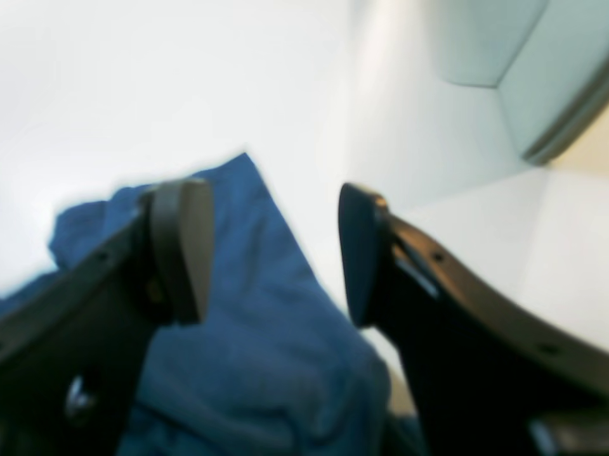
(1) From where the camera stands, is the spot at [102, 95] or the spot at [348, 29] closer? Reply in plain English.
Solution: Going with the spot at [102, 95].
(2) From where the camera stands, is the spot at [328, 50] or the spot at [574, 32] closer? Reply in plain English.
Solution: Going with the spot at [574, 32].
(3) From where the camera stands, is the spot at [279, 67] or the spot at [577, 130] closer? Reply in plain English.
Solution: Going with the spot at [577, 130].
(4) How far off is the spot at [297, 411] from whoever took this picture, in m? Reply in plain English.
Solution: The spot at [297, 411] sits about 0.184 m away.
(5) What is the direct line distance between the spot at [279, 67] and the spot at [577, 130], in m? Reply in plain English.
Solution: Close to 0.251 m.
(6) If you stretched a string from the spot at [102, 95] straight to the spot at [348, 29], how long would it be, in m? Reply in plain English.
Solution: Around 0.257 m.
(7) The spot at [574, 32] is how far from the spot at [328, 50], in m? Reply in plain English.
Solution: ~0.195 m
